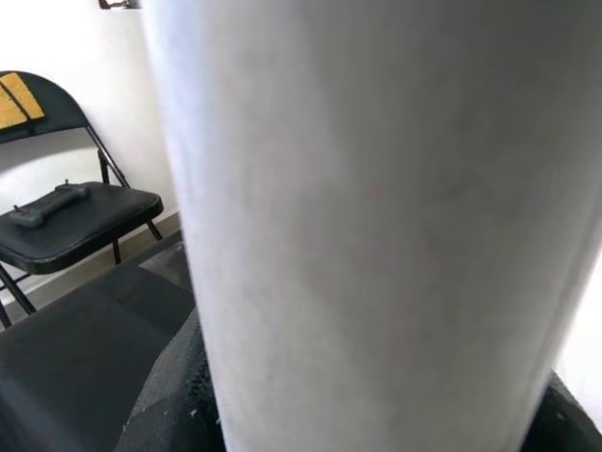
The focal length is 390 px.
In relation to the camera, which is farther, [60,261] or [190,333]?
[60,261]

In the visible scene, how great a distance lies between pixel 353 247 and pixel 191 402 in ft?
0.129

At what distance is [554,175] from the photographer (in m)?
0.050

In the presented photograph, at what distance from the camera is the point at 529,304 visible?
0.056 metres

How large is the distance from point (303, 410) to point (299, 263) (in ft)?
0.084

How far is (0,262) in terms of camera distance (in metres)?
1.026

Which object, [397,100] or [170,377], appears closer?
[397,100]

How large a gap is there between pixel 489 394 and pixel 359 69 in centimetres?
5.2

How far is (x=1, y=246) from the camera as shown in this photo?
38.18 inches

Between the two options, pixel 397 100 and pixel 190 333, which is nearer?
pixel 397 100

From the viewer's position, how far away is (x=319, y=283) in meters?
0.054

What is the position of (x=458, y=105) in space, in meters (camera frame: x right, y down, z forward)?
(0.019, -0.014, 0.046)

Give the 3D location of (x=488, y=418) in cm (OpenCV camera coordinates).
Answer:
(3.0, 3.1, 6.3)

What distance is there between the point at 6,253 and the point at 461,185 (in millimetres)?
1177

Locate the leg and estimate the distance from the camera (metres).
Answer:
(377, 227), 0.051 metres

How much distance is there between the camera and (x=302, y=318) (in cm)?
5.6

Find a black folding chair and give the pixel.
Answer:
[69, 217]

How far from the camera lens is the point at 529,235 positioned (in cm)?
5.2

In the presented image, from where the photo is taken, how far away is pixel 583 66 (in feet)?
0.152
